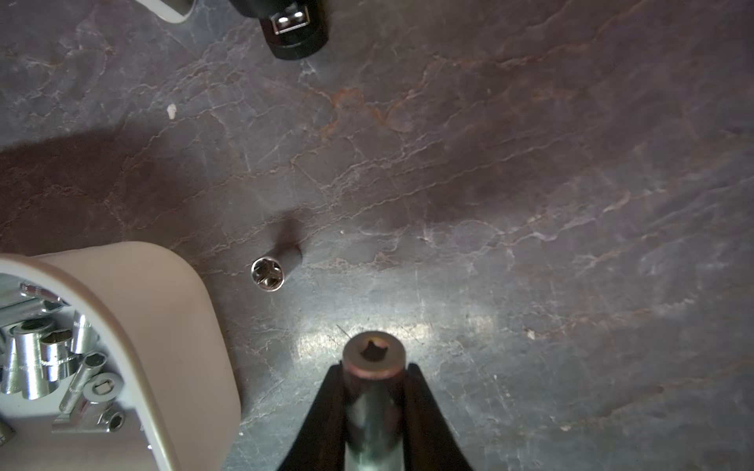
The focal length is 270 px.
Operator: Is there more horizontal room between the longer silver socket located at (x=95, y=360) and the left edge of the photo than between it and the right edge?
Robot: no
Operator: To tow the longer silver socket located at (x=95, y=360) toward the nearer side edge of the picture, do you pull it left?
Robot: yes
